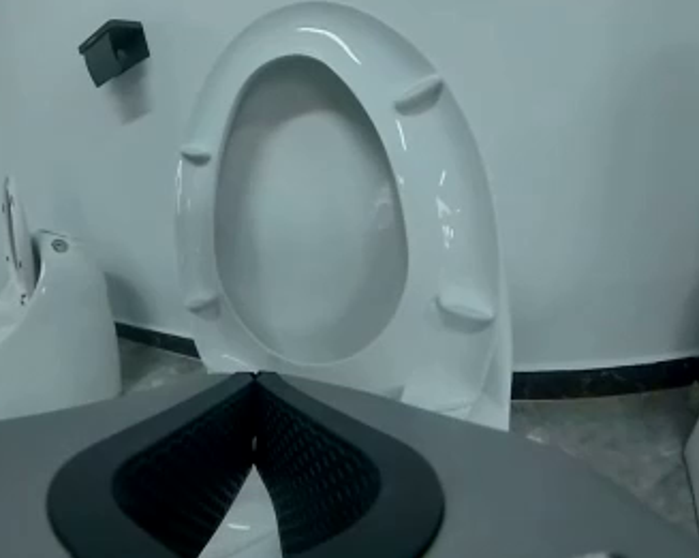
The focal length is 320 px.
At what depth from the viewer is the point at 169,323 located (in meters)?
1.06

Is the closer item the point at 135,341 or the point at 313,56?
the point at 313,56

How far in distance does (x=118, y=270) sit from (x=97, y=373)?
400mm

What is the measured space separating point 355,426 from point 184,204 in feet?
1.17

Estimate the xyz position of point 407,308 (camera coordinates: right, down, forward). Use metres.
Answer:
(0.049, 0.026, 0.287)

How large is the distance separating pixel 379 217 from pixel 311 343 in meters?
0.16

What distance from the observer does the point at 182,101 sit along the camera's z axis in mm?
631

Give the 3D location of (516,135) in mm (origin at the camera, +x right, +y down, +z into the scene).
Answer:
(301, -233, 526)

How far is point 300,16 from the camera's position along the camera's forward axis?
0.26m

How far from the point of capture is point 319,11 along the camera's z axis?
0.820ft

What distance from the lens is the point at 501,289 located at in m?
0.27

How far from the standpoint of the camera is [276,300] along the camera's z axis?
383mm

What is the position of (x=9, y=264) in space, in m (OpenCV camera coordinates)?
(-1.144, 0.001, 0.724)

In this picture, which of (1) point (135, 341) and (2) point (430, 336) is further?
(1) point (135, 341)

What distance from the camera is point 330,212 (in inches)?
13.65

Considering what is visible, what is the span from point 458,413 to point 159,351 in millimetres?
1206

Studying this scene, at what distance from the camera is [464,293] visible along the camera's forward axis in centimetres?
27.8

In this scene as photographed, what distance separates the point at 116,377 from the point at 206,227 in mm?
922

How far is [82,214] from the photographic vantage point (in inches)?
36.11

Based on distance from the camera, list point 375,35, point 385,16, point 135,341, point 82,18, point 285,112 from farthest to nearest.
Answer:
1. point 135,341
2. point 82,18
3. point 385,16
4. point 285,112
5. point 375,35

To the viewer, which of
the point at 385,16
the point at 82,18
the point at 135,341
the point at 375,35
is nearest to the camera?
the point at 375,35

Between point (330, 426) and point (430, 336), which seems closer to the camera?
point (330, 426)

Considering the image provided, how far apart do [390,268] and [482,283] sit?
93 millimetres
